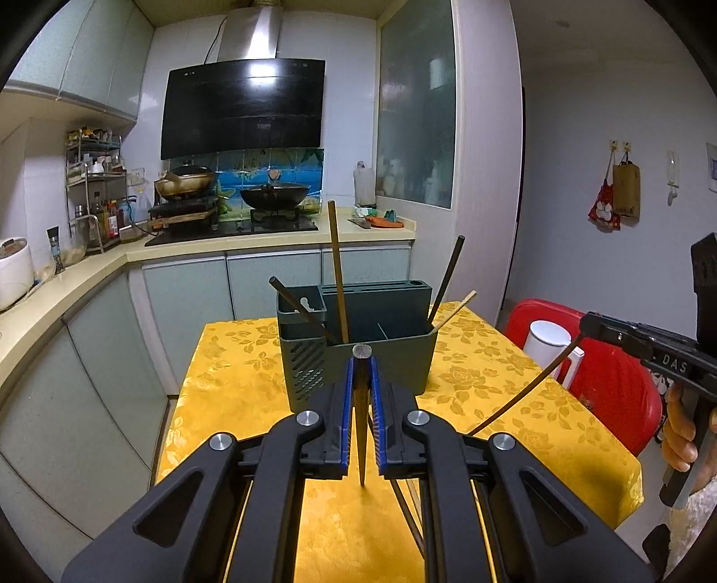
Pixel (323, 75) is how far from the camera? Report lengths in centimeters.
Its depth is about 108.6 cm.
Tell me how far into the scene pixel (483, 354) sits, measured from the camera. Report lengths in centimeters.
I'd say 51.2 cm.
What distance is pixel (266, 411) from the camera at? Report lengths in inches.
It's roughly 14.3 in from the lens.
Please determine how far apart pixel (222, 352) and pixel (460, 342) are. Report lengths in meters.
Looks like 0.487 m.
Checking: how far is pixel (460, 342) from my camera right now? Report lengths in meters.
It's roughly 0.556 m from the lens.
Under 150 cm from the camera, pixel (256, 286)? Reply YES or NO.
YES
